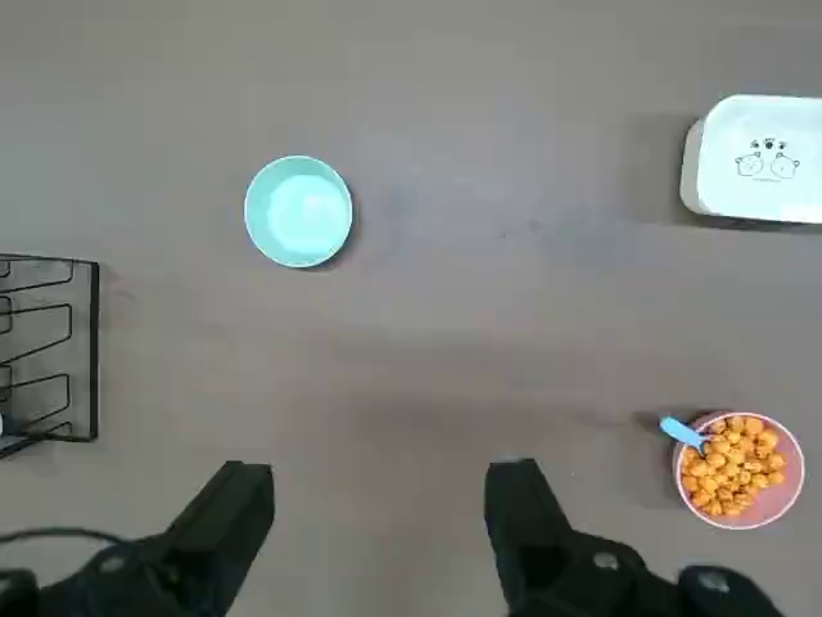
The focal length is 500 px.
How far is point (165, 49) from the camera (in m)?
0.570
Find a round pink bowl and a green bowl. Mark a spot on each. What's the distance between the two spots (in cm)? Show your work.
Round pink bowl: pixel (775, 500), depth ≈ 55.4 cm
Green bowl: pixel (298, 199), depth ≈ 58.0 cm
Difference across the image ≈ 64.0 cm
Depth difference = 58.0 − 55.4 = 2.6 cm
Distance = √(difference across the image² + depth difference²) = √(64.0² + 2.6²) = 64.1 cm
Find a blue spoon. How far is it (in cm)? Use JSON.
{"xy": [672, 427], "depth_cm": 51.8}
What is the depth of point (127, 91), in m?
0.577
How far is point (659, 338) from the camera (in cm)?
58.7
